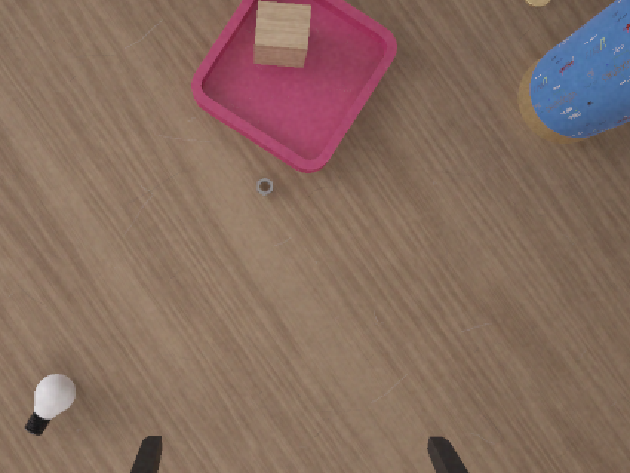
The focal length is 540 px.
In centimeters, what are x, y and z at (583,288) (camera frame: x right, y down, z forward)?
(17.1, 3.4, 36.6)

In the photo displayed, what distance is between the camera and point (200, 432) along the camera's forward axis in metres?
0.331

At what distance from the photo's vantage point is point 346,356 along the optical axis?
345mm

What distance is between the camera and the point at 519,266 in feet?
1.188

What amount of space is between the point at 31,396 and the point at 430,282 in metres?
0.264

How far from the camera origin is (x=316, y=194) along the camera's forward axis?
350 millimetres

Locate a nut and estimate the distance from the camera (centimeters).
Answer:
(260,183), 34.2 centimeters

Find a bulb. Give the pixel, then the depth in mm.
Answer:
[51,401], 300 mm

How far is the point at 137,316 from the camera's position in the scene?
0.331 metres

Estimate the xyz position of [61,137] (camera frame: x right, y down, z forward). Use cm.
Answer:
(-16.2, -6.4, 33.4)

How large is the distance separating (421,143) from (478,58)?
66 mm

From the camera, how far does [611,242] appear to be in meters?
0.370

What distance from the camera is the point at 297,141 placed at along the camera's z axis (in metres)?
0.348

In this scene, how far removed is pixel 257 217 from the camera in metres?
0.345

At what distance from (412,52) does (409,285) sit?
15.1 cm

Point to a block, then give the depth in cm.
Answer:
(282,34), 32.3 cm

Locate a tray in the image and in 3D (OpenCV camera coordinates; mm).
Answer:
(295,95), at (-13, -90, 350)
